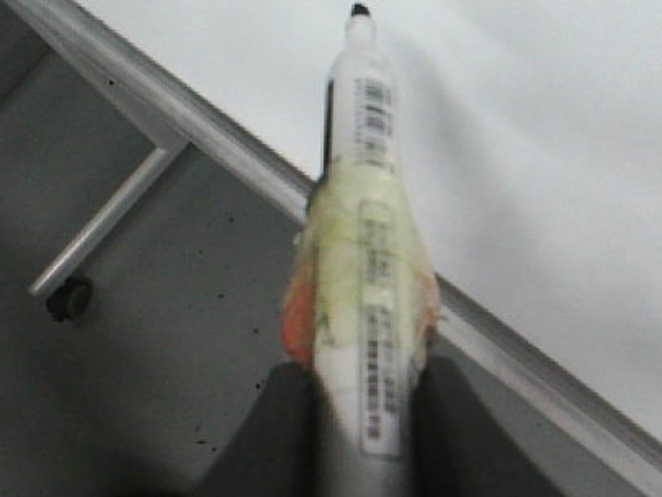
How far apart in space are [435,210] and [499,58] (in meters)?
0.059

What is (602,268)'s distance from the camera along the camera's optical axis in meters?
0.210

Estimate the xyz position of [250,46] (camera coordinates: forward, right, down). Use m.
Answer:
(0.260, -0.026, -0.066)

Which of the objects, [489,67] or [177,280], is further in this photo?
[177,280]

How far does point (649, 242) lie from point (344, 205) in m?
0.100

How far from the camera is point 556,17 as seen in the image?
7.09 inches

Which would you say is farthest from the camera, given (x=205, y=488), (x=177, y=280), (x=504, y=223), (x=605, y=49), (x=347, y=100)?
(x=177, y=280)

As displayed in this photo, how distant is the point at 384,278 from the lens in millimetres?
120

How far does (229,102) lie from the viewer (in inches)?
11.20

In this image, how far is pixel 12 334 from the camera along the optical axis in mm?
1237

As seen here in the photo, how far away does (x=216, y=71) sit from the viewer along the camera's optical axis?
28.0cm

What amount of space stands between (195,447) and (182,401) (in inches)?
2.60

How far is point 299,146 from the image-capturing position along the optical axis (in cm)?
27.1

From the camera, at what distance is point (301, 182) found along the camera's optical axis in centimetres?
27.9

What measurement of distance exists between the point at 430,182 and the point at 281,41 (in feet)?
0.212

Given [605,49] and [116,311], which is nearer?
[605,49]

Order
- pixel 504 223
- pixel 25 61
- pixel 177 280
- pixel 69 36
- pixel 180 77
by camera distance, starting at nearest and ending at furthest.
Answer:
pixel 504 223 < pixel 180 77 < pixel 69 36 < pixel 177 280 < pixel 25 61

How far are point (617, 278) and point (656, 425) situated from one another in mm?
49

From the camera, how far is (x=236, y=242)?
3.936 feet

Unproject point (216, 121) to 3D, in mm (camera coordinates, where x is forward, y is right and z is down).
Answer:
(293, -42, -46)

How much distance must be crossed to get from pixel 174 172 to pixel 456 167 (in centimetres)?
104.5

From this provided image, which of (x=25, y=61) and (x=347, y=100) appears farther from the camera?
(x=25, y=61)

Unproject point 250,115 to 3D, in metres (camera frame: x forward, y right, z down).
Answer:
(0.280, -0.028, -0.047)
